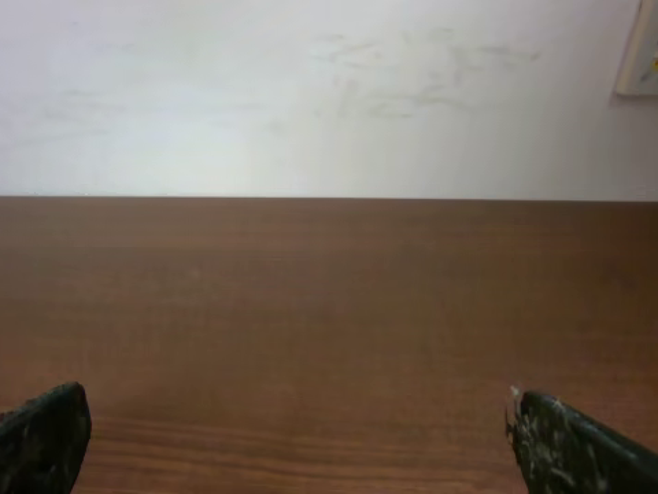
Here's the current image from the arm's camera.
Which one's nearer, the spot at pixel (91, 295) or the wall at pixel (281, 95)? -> The spot at pixel (91, 295), by the look of it.
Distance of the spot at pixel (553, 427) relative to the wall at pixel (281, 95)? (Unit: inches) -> They're about 21 inches apart.
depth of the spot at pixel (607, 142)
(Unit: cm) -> Around 58 centimetres.
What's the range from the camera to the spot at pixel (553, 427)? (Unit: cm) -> 8 centimetres or so.
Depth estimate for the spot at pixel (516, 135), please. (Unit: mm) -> It's 581 millimetres away.
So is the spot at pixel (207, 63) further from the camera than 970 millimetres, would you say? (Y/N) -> N
